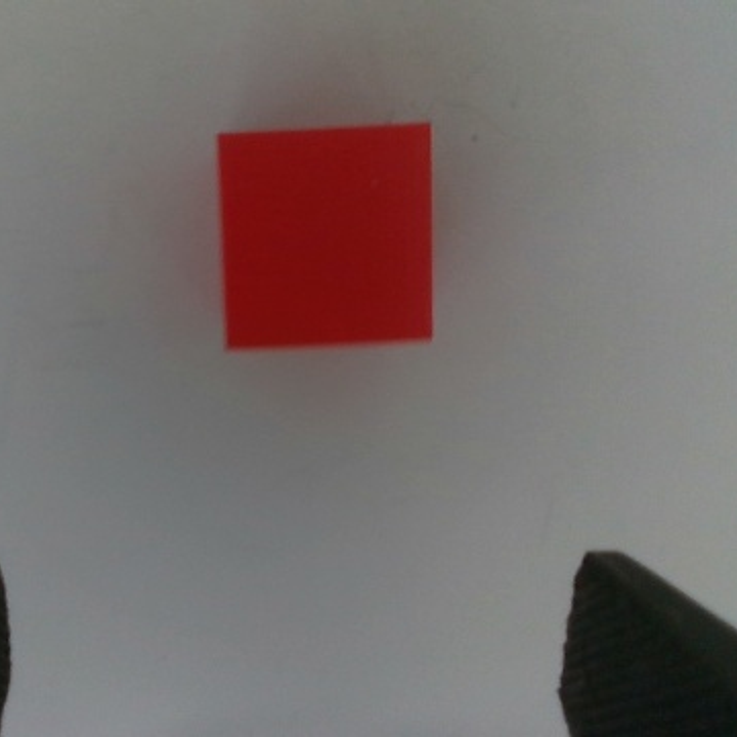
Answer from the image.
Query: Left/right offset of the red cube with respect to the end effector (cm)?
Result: 1.2 centimetres to the right
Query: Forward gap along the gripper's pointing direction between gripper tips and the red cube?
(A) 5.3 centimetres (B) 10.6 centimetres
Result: B
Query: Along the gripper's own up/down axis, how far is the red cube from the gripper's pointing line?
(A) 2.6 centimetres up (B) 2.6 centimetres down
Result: A
